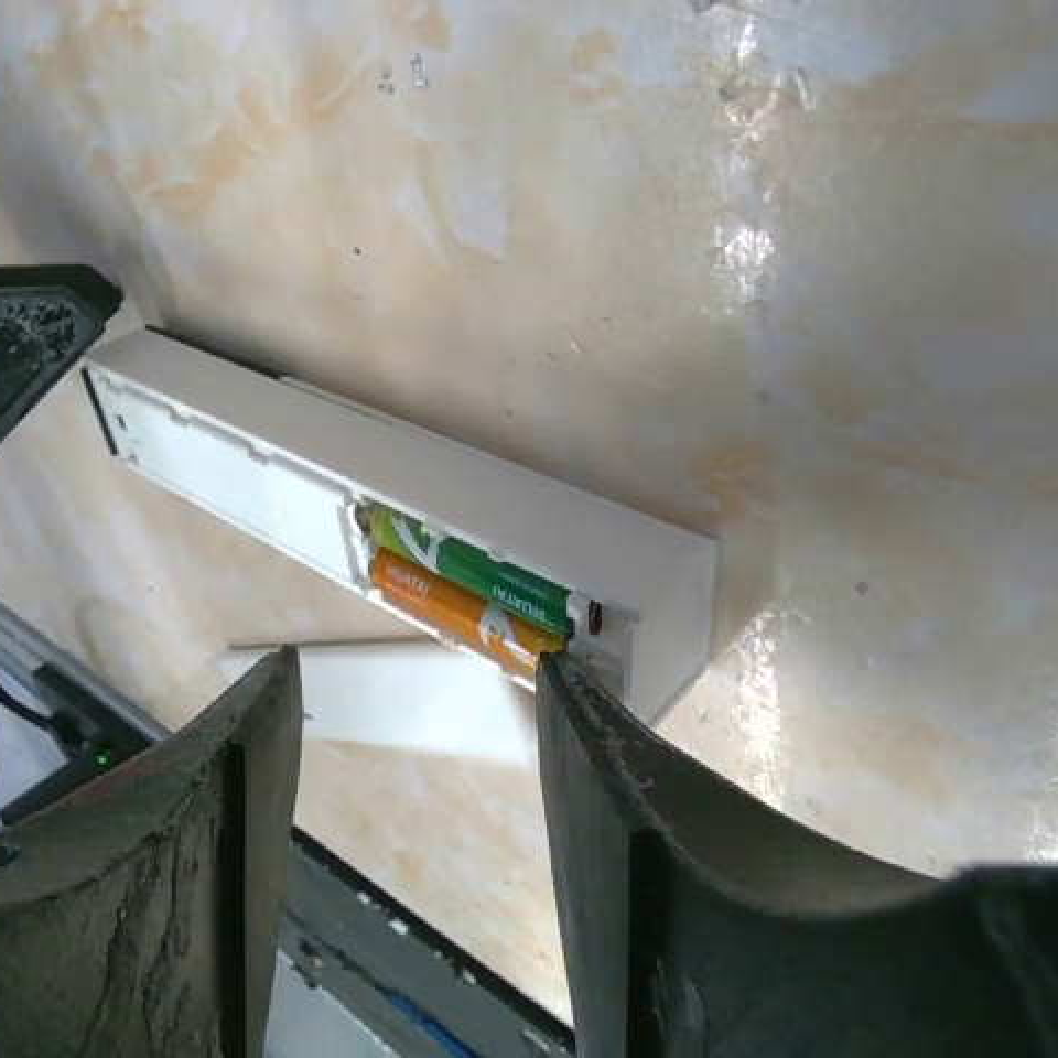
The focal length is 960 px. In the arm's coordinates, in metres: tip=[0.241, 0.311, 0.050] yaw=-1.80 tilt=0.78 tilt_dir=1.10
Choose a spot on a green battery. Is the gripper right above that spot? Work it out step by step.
Green battery: at (532, 596)
Going straight down, the gripper lands at: (489, 614)
Offset right in the picture ≈ 0.007 m
Offset up in the picture ≈ 0.009 m
Picture right, in the arm's axes = (cos(yaw), sin(yaw)) = (cos(-1.80), sin(-1.80)) = (-0.227, -0.974)
Picture up, in the arm's axes = (-sin(yaw), cos(yaw)) = (0.974, -0.227)
Move = offset right × picture right + offset up × picture up = 0.007 × (-0.227, -0.974) + 0.009 × (0.974, -0.227) = (0.007, -0.009) m
New position = tip + move = (0.241, 0.311) + (0.007, -0.009) = (0.248, 0.302) m
Length of the move = √(0.007² + (-0.009)²) = 0.011 m
Lined up (within 0.02 m)? 0.011 < 0.02, so yes
